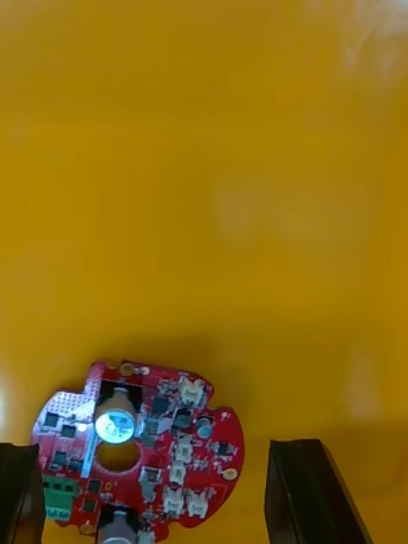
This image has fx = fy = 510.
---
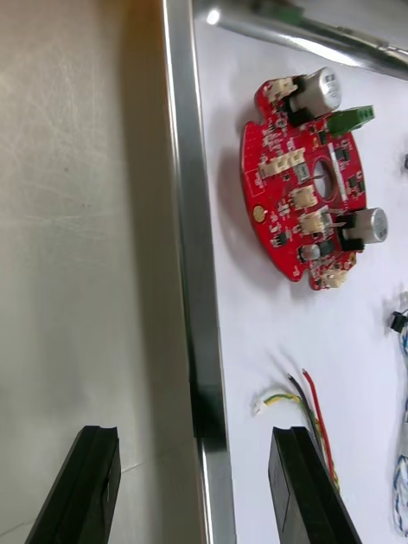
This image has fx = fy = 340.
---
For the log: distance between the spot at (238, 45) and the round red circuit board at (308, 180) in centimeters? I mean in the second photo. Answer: ~6.4cm
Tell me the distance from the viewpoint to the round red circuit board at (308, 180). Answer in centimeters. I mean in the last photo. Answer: ~15.8cm
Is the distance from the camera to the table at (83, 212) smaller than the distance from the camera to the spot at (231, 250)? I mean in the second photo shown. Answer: yes
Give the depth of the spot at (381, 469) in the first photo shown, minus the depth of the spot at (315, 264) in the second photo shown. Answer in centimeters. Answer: 11.9cm
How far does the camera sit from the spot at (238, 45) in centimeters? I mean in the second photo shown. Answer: ~13.9cm
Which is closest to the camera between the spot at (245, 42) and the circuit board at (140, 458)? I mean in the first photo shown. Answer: the spot at (245, 42)
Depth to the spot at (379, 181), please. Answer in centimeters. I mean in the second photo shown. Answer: ~19.0cm
